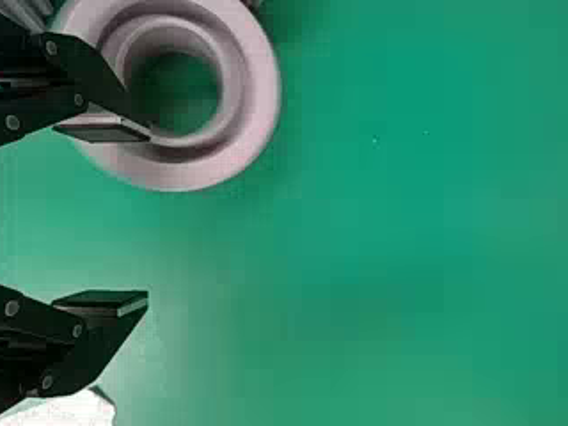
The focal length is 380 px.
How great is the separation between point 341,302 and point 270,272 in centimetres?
5.8

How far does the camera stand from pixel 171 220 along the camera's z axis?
0.793 ft

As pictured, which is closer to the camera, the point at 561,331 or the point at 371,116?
the point at 371,116

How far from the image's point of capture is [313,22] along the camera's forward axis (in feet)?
0.814

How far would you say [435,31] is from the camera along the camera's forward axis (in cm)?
27.3

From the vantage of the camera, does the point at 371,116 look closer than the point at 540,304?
Yes

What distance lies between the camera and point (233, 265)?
0.251 meters

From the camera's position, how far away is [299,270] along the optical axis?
26.2 cm

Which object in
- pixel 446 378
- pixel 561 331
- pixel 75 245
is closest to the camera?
pixel 75 245

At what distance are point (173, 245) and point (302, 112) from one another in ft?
0.391

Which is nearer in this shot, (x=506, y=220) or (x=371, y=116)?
(x=371, y=116)

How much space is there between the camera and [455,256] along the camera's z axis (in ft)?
0.975

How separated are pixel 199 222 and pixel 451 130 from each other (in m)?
0.198

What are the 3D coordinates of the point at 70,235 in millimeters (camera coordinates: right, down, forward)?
(-124, 13, 231)

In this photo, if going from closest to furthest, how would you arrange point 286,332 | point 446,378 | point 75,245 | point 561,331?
point 75,245
point 286,332
point 446,378
point 561,331

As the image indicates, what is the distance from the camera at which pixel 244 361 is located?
0.258 m

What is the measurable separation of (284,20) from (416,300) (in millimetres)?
221

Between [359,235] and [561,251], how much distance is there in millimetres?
210

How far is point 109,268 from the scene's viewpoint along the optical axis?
237mm

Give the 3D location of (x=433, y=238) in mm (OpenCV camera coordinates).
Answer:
(116, 20, 290)

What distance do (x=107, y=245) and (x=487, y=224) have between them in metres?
0.281

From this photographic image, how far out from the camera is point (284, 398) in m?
0.269

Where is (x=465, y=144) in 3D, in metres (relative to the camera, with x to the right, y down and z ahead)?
(0.143, -0.054, 0.291)
